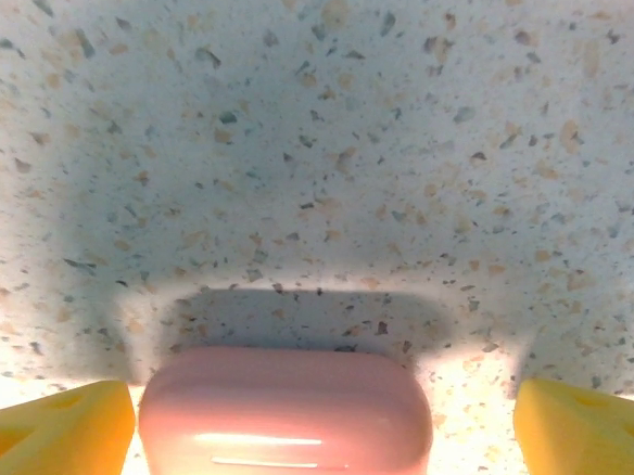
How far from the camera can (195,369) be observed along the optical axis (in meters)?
0.086

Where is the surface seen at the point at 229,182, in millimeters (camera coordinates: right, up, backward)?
(-17, 11, -82)

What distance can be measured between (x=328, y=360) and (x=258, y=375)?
0.048 feet

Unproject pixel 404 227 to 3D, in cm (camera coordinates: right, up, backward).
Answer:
(1.7, 0.2, -8.4)

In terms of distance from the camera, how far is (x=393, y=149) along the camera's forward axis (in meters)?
0.079

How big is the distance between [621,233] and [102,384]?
0.108 metres

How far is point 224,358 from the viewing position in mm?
88

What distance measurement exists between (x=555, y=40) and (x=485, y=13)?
0.013m

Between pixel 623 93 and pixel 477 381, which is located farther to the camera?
pixel 477 381

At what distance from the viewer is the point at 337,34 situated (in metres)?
0.072

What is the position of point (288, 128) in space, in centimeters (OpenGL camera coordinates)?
(-0.5, 2.0, -7.8)

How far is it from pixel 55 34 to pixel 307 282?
65 mm

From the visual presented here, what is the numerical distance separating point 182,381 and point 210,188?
0.128ft

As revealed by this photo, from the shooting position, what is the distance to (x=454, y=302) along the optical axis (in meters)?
0.089

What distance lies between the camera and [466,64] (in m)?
0.073

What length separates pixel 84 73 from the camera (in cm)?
7.6

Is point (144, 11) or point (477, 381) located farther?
point (477, 381)

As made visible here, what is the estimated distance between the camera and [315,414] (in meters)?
0.081

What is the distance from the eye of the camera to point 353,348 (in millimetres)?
94

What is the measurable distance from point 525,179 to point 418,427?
53 millimetres
